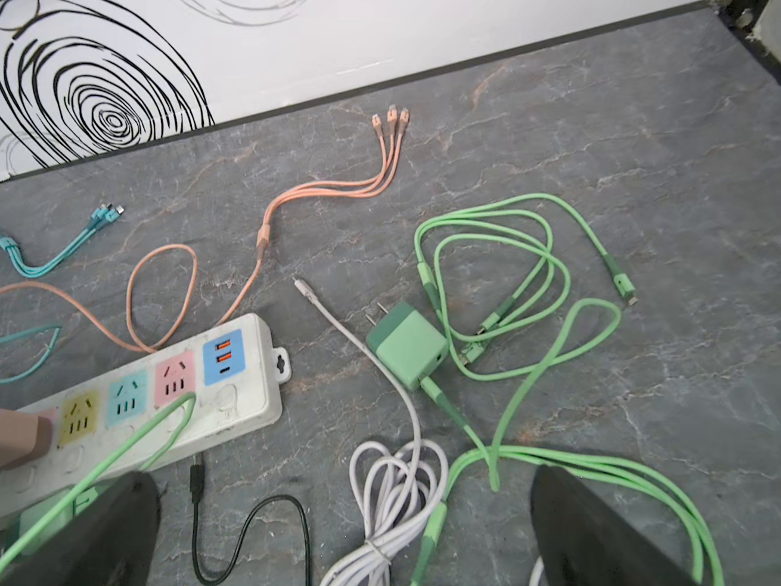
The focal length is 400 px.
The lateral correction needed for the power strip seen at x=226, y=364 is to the left.
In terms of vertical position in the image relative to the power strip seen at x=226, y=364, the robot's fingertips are further down.
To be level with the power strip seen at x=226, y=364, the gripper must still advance 18cm.
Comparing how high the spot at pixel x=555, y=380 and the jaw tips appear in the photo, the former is higher.
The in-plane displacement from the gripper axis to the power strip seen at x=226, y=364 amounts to 9cm left and 12cm down.
